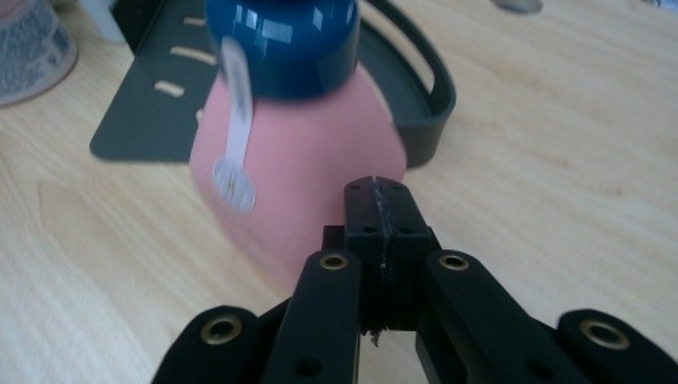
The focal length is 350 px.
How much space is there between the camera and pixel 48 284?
0.565 ft

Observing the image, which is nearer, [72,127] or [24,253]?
[24,253]

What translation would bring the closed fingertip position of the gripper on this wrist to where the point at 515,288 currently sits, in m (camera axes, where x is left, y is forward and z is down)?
(-0.082, 0.065, 0.043)

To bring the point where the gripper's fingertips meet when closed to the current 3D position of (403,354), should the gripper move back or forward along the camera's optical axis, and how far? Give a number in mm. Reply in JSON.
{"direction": "forward", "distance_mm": 47}

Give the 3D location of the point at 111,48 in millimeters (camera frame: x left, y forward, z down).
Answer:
(181, 274, -114)

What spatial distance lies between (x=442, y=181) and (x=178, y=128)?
173mm

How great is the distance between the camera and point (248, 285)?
0.174 m

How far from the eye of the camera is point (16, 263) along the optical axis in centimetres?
17.7

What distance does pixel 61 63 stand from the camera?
248 millimetres

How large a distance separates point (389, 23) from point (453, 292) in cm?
27.6

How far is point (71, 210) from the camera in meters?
0.195

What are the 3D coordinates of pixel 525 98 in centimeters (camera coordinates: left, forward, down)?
(-13.8, 25.5, -6.9)

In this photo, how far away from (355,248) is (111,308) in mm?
149

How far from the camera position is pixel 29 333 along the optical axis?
160mm

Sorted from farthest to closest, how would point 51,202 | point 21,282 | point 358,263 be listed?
1. point 51,202
2. point 21,282
3. point 358,263

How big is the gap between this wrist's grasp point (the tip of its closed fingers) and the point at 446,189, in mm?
112

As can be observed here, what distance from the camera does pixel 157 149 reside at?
0.716 feet

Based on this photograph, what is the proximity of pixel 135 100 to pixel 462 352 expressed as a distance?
0.864ft

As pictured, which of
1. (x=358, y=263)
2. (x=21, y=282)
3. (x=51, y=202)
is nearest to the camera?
(x=358, y=263)

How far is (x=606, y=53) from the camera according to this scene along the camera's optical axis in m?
0.287

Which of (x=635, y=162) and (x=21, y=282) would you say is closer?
(x=21, y=282)

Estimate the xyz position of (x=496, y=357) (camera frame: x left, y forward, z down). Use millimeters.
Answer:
(-22, 48, 23)

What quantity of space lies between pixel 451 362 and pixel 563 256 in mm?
158

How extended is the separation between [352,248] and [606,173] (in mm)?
218

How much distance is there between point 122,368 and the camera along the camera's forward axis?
0.153 metres

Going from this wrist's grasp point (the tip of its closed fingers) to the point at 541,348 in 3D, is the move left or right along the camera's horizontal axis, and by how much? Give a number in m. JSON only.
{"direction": "right", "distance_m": 0.020}

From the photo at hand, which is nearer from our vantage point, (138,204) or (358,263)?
(358,263)
